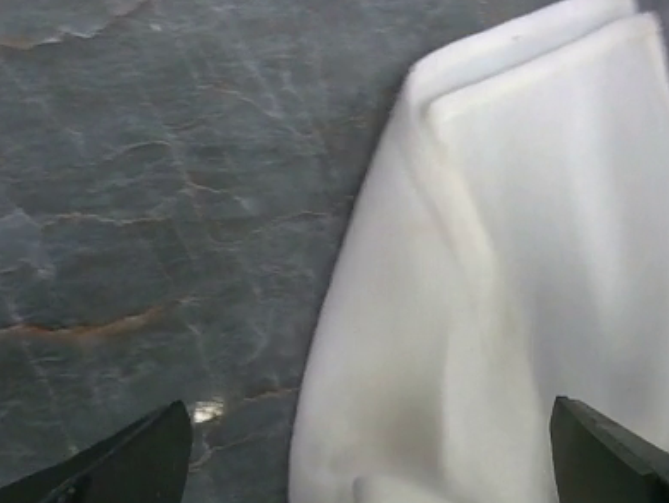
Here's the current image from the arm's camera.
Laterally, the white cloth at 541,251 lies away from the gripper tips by 6.3cm to the right.
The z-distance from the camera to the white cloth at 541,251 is 25.1cm.
